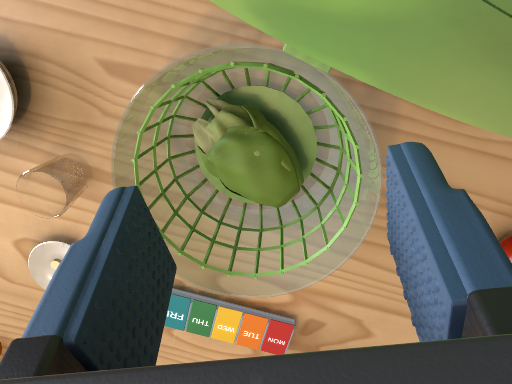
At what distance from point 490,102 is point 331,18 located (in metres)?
0.07

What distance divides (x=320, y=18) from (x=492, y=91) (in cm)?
7.0

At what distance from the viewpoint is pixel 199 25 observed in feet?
1.45

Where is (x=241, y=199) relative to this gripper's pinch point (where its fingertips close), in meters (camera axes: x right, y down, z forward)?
(-0.021, 0.002, 0.371)

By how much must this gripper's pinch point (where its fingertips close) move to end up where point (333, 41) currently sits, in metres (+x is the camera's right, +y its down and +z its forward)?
(0.033, -0.079, 0.071)

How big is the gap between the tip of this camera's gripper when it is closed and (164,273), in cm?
3.9

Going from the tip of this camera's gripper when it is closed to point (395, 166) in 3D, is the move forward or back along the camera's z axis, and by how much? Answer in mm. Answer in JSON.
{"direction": "back", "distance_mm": 25}

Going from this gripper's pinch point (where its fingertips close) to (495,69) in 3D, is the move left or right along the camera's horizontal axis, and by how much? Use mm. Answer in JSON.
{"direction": "right", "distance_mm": 66}

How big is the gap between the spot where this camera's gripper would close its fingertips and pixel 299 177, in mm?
309

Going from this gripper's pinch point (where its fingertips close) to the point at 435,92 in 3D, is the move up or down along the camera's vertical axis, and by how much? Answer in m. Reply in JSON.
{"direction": "up", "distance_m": 0.055}

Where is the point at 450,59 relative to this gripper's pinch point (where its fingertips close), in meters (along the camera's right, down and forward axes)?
(0.058, -0.049, 0.003)

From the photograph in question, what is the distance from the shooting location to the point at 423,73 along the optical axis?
0.575 ft

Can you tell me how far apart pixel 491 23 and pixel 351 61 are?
5.92 inches

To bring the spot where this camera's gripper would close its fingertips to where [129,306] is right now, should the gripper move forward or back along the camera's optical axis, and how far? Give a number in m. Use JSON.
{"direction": "back", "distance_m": 0.023}

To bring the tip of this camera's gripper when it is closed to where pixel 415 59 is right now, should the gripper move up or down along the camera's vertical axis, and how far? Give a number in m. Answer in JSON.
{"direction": "up", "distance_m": 0.057}

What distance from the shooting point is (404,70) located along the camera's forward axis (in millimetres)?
188

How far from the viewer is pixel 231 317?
562mm

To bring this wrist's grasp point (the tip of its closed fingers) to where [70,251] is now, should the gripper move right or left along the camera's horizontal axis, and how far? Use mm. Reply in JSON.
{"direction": "left", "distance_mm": 51}

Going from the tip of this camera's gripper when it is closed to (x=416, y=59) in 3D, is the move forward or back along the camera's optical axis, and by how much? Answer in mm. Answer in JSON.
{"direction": "forward", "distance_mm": 26}

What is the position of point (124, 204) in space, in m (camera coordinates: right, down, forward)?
(-0.037, 0.004, 0.118)
